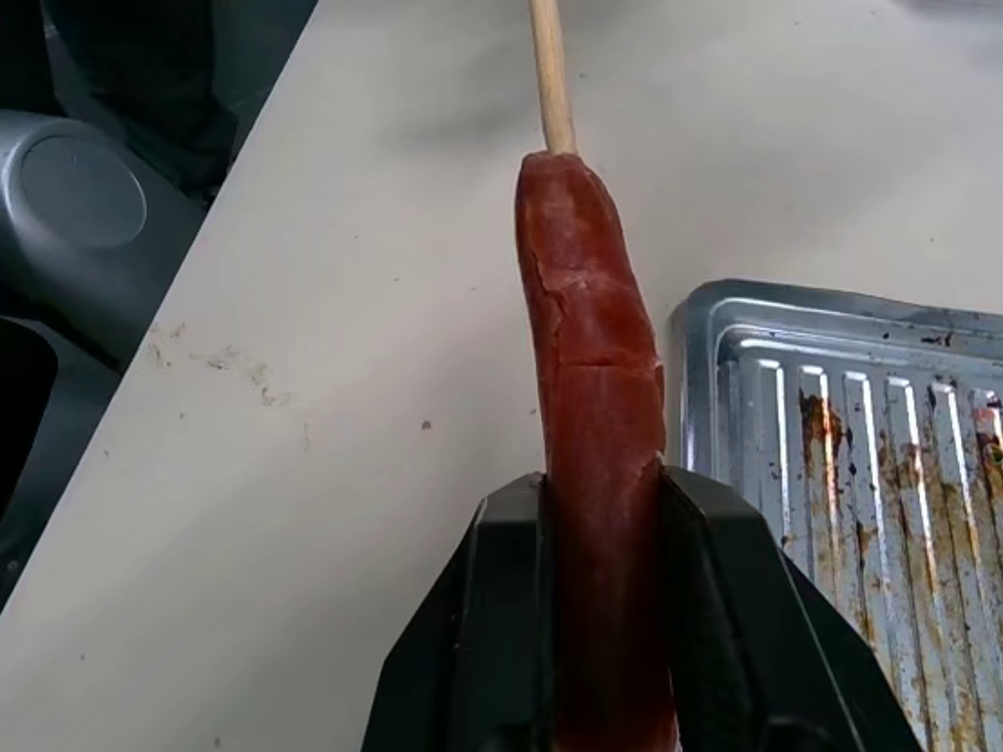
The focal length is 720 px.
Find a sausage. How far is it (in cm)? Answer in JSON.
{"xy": [598, 361], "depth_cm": 9.1}
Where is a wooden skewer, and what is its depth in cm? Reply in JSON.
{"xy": [565, 127], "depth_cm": 12.1}
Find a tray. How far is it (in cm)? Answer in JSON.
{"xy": [951, 466], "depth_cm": 19.4}
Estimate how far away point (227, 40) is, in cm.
87.0
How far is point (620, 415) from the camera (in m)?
0.09
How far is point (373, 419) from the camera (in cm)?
18.0
